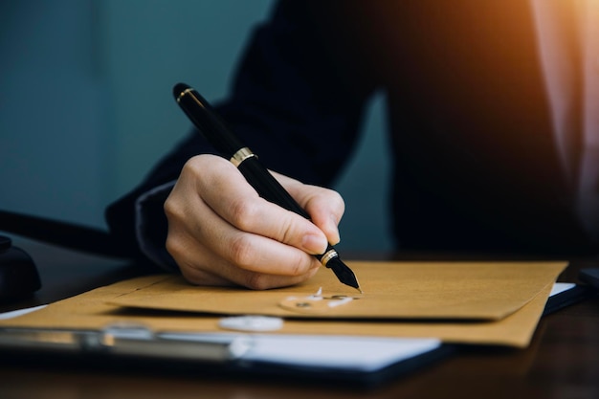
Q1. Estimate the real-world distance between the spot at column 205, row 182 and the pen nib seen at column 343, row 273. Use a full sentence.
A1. The spot at column 205, row 182 and the pen nib seen at column 343, row 273 are 80 mm apart.

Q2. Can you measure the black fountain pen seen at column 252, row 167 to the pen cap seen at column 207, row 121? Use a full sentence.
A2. distance from the black fountain pen seen at column 252, row 167 to the pen cap seen at column 207, row 121 is roughly 36 mm

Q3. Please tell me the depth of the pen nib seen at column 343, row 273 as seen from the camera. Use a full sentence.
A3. The camera sees the pen nib seen at column 343, row 273 at a depth of 495 mm.

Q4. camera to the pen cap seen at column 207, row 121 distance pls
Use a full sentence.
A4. The range from the camera to the pen cap seen at column 207, row 121 is 539 mm.

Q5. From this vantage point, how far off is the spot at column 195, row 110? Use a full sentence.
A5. The range from the camera to the spot at column 195, row 110 is 546 mm.

